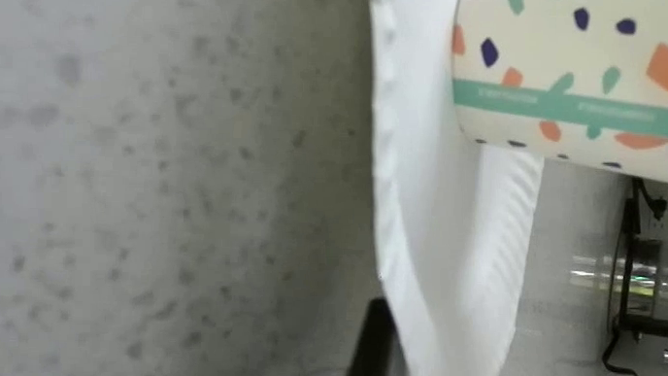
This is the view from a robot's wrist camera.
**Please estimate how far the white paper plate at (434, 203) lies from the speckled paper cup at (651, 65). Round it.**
About 7 cm, straight-line.

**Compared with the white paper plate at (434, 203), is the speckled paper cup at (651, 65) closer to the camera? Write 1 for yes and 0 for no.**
1

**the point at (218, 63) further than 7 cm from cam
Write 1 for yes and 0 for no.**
1

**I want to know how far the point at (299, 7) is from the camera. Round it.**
Close to 14 cm.

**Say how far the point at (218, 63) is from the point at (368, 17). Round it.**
Roughly 6 cm in a straight line.

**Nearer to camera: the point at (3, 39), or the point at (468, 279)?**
The point at (3, 39), by the look of it.

